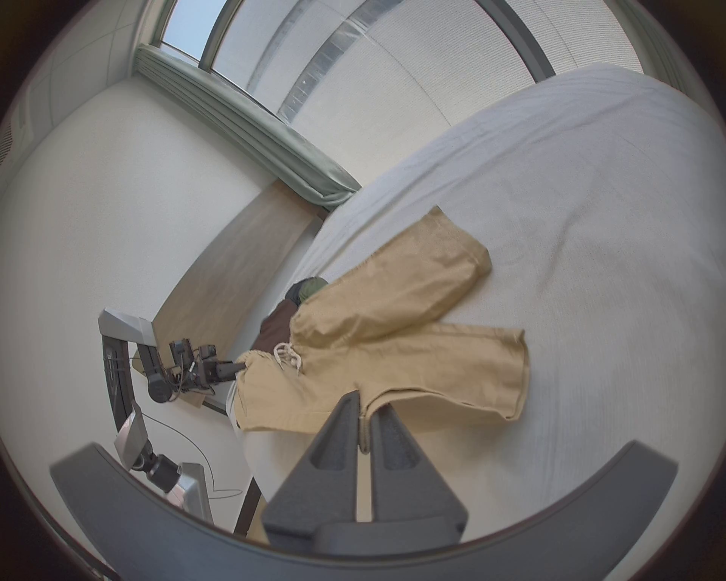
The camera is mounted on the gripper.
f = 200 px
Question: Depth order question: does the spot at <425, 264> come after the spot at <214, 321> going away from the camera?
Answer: Nope

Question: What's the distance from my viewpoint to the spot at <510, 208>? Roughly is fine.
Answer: 24 cm

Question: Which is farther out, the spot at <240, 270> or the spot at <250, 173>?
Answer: The spot at <250, 173>

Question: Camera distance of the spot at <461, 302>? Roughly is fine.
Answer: 23 cm

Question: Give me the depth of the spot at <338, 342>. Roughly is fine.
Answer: 35 cm

